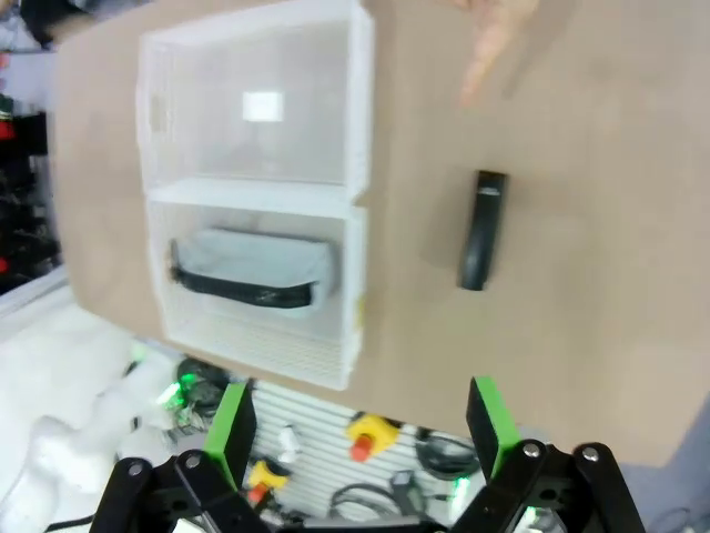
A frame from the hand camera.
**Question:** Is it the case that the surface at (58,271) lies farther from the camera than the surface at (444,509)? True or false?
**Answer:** true

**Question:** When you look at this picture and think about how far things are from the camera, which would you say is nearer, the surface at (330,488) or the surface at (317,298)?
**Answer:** surface at (317,298)

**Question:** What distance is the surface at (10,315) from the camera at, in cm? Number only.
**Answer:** 138.5

